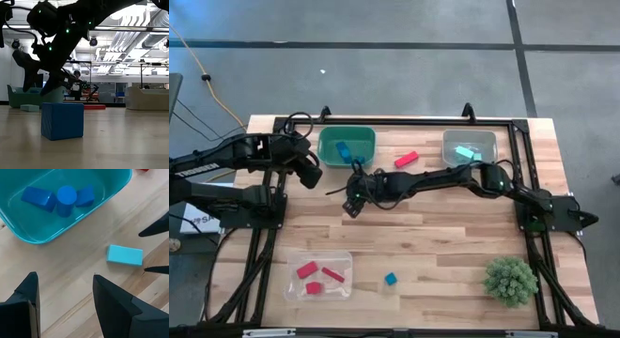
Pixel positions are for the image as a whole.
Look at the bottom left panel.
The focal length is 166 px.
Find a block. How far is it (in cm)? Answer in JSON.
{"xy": [124, 255], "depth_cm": 29.2}
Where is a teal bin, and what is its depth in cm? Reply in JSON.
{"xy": [38, 224], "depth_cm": 30.6}
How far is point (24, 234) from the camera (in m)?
0.294
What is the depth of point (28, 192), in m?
0.306
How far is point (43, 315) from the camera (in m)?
0.285
